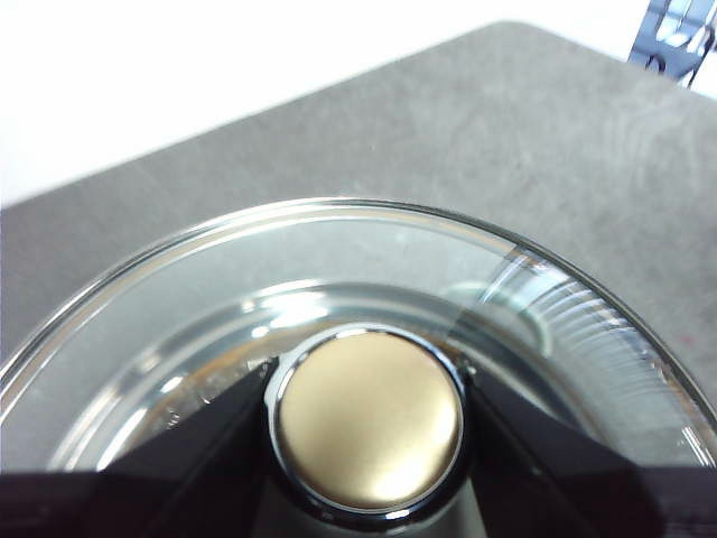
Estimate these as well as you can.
The scene depth at point [244, 425] is 4.1 in.
The straight-line distance between point [136, 132] and point [278, 508] is 21.8 in.
Point [580, 158] is farther from the camera than point [612, 430] by 17.6 in.
Point [217, 89] has a depth from the camera of 23.6 in.
